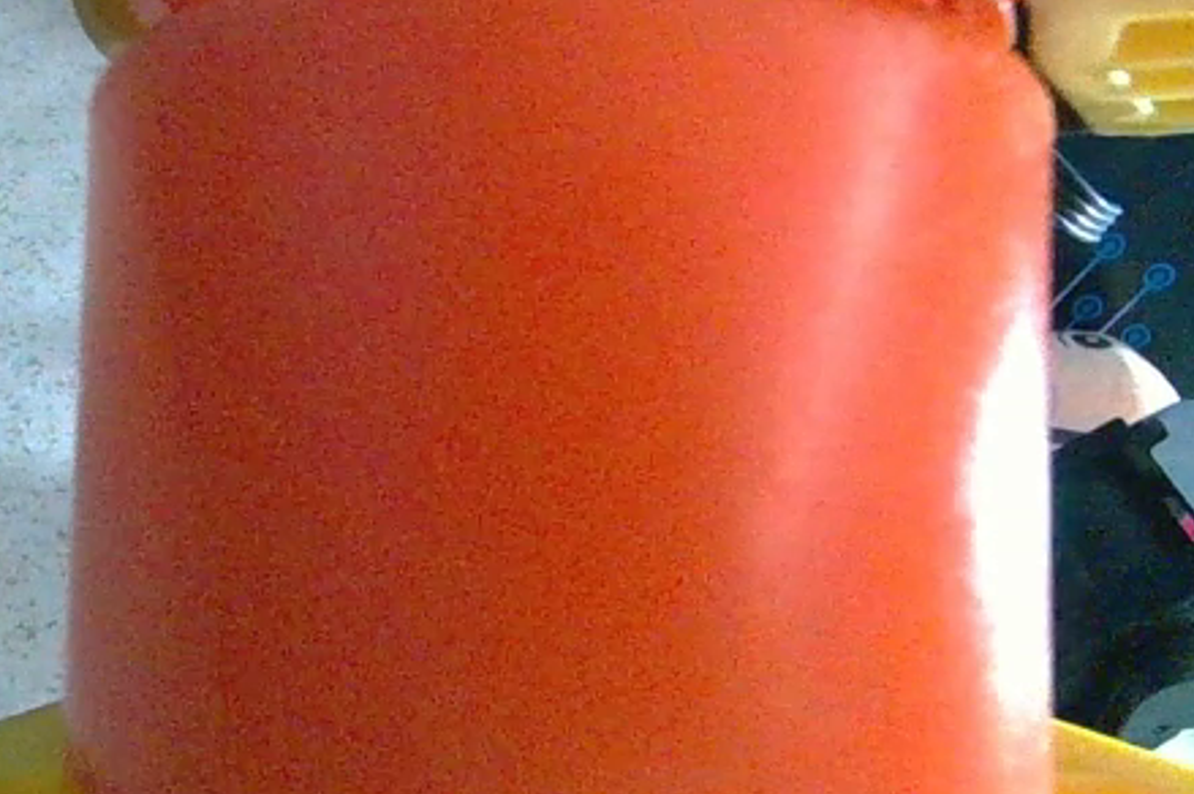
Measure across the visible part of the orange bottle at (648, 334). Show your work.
True span ≈ 4.7 cm
Opposite edges: (88, 334), (1040, 334)
Span in the image = 1040 - 88 = 952 px
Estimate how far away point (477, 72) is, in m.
0.04
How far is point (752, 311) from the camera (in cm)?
4.4
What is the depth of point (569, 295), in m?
0.04
